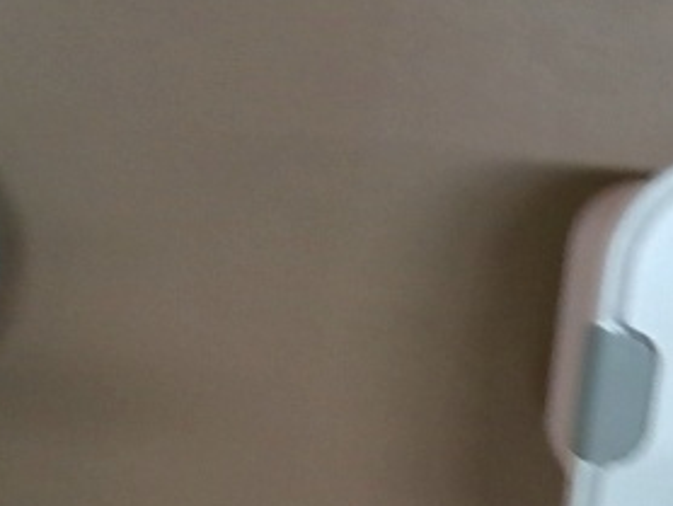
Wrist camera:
Point (463,357) has a depth from the camera of 0.590 metres.
Point (328,156) has a depth from the camera of 0.565 metres.
Point (516,78) has a depth from the camera of 0.566 metres.
Point (209,238) has a depth from the camera of 0.567 metres.
Point (412,131) has a depth from the camera of 0.566 metres.
Point (56,383) has a depth from the camera of 0.573 metres.
